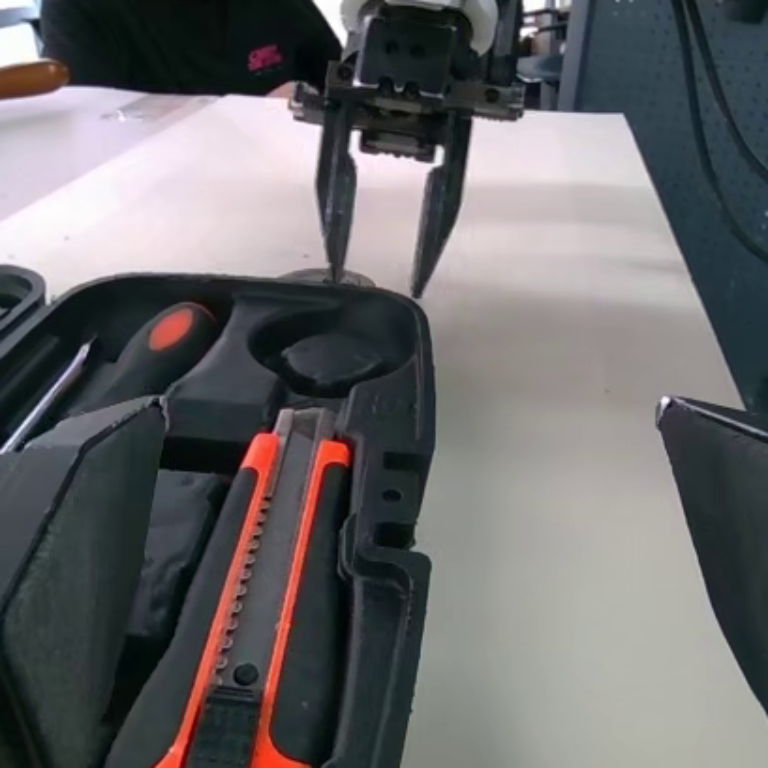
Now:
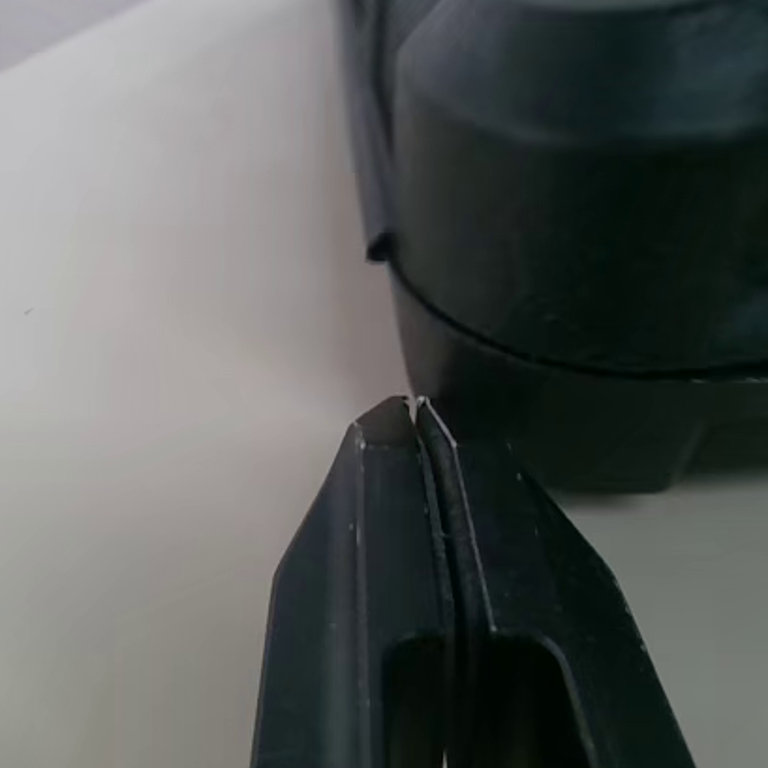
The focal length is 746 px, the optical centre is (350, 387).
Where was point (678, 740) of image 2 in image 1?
on the gripper
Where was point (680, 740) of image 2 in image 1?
on the gripper
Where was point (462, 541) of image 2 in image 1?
on the gripper
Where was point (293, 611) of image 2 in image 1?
on the gripper
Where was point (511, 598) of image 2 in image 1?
on the gripper
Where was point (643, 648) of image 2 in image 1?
on the gripper
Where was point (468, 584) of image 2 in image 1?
on the gripper
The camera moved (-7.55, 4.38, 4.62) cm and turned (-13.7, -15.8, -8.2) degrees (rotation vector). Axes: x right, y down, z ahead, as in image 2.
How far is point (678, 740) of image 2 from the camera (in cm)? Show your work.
Same point in image 1: it moves with the camera, so can't triangulate
Depth: about 5.6 cm
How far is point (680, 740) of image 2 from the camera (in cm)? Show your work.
Same point in image 1: it moves with the camera, so can't triangulate
Depth: about 5.6 cm
